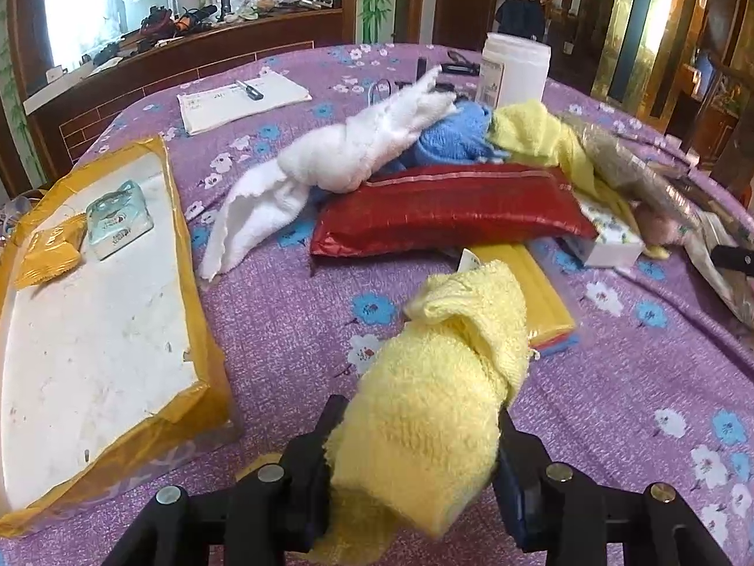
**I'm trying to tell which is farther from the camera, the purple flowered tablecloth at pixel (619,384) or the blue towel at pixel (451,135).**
The blue towel

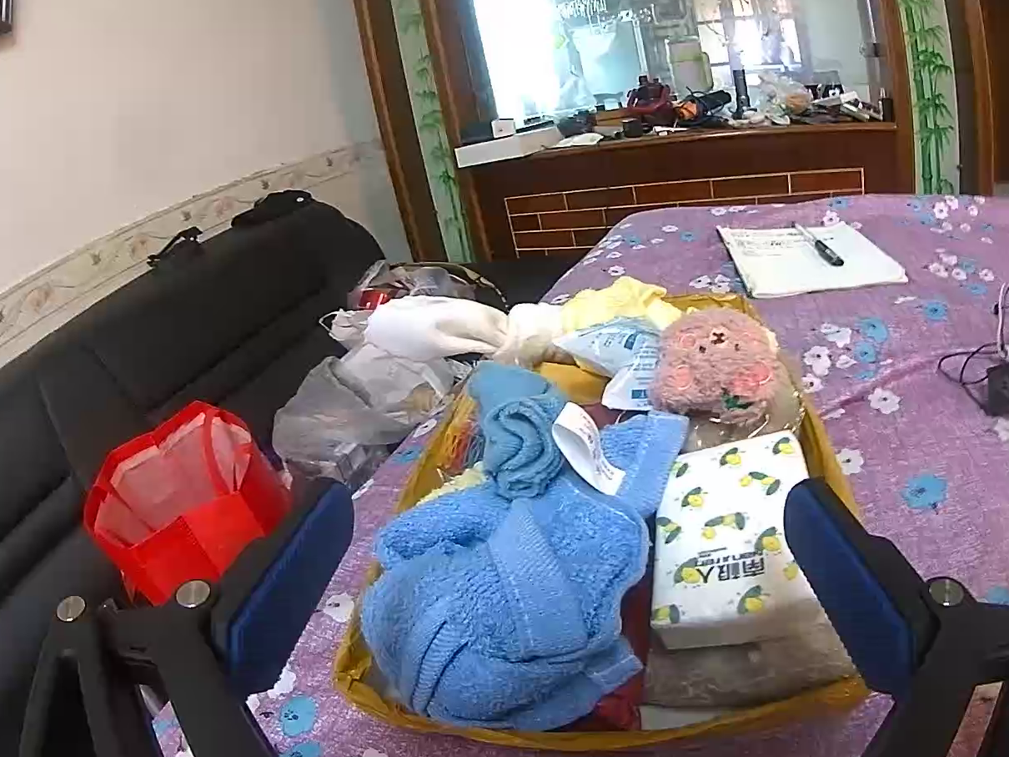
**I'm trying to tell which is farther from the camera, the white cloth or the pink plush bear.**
The white cloth

